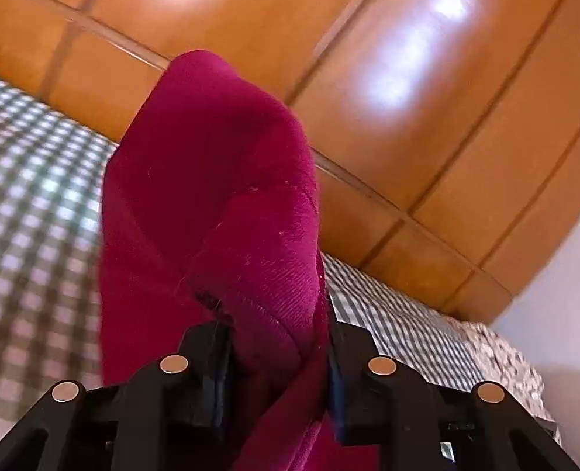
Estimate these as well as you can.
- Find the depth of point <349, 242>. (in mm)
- 815 millimeters
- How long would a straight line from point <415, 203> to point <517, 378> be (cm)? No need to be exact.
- 59 centimeters
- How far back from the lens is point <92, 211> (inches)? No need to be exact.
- 13 inches
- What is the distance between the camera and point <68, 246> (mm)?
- 287 millimeters
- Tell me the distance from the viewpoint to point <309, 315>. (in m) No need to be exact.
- 0.09 meters
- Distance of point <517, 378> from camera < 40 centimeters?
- No
